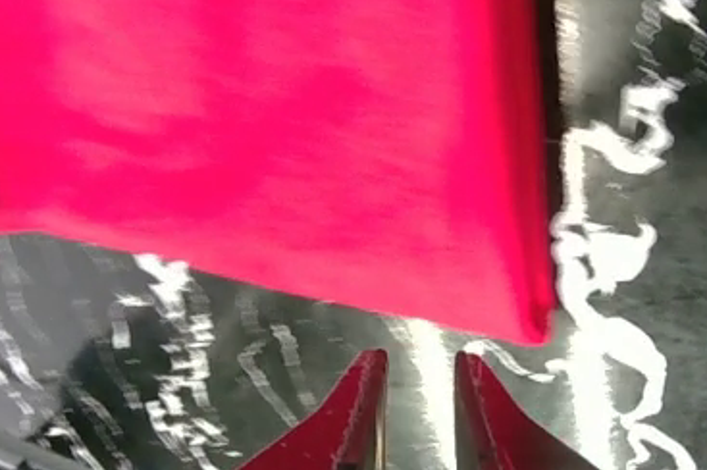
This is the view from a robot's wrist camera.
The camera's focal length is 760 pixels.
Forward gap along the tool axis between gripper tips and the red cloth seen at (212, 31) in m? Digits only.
0.080
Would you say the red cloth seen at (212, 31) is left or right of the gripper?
left
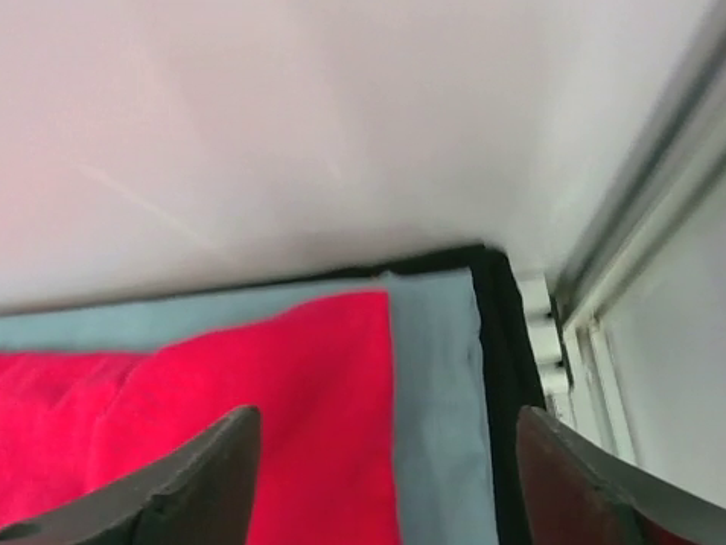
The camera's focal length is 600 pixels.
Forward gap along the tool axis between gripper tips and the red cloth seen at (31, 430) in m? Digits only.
0.051
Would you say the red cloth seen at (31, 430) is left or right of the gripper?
left
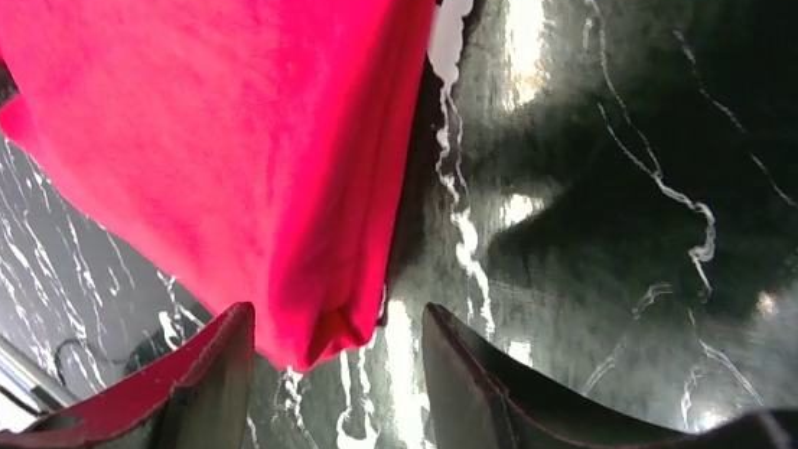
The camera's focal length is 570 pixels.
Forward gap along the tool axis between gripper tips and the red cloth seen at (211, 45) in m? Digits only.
0.052
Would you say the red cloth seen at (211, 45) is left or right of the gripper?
left
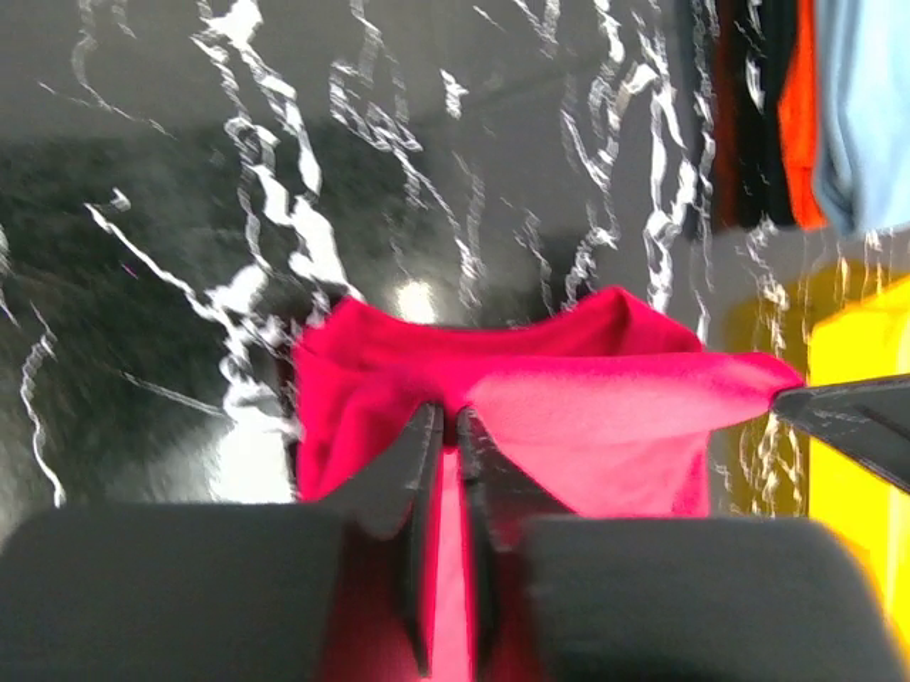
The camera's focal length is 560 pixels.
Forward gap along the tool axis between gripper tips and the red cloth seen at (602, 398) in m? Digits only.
0.024
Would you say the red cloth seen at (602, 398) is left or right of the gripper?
right
